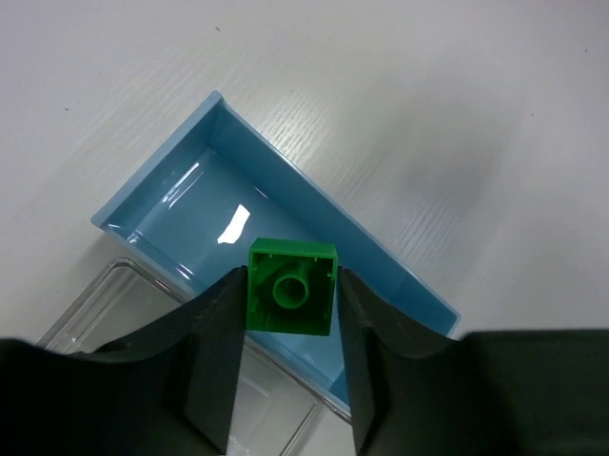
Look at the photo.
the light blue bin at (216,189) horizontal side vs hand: Left
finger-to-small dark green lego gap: 0.015 m
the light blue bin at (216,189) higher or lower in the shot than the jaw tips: Higher
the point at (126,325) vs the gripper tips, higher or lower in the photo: Lower
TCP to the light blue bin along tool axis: 0.083 m
